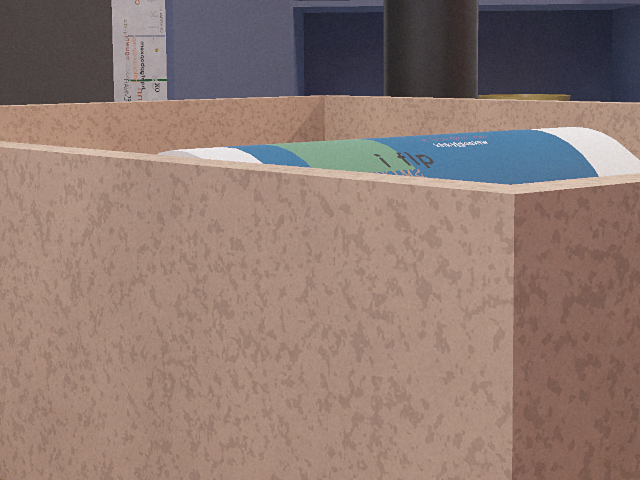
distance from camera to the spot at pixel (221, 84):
209.8 centimetres.
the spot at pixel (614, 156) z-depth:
42.6 centimetres.
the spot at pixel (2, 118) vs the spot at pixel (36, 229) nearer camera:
The spot at pixel (36, 229).
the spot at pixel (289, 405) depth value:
23.9 centimetres.
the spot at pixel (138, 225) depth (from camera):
27.0 centimetres.
